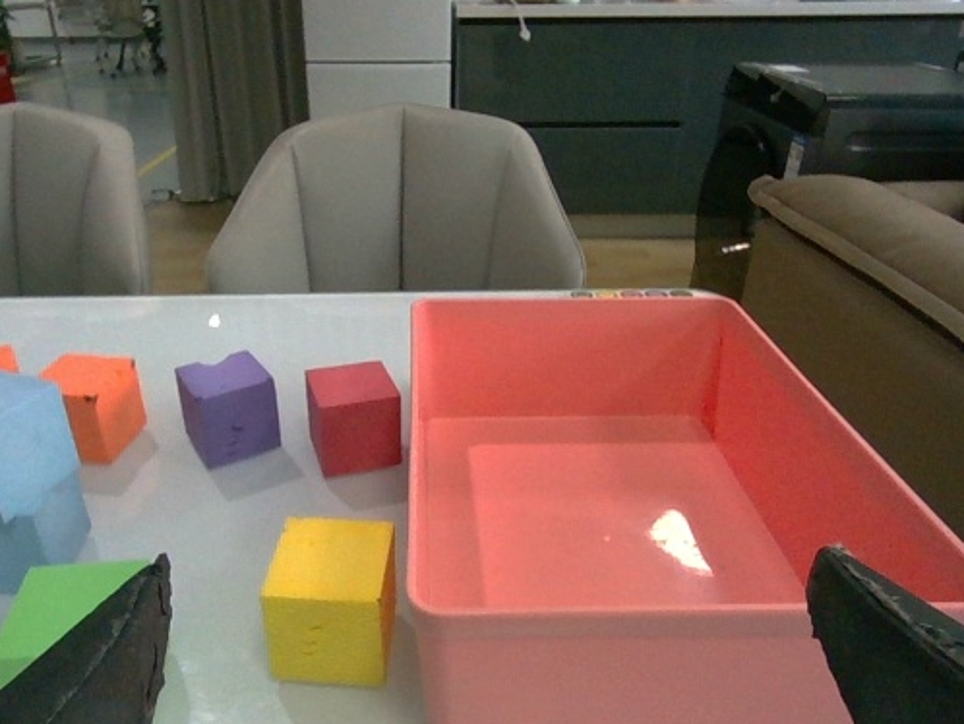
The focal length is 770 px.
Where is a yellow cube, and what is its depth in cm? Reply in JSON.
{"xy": [331, 599], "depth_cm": 37.4}
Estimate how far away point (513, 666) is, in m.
0.331
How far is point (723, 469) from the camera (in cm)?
56.8
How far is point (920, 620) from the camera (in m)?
0.081
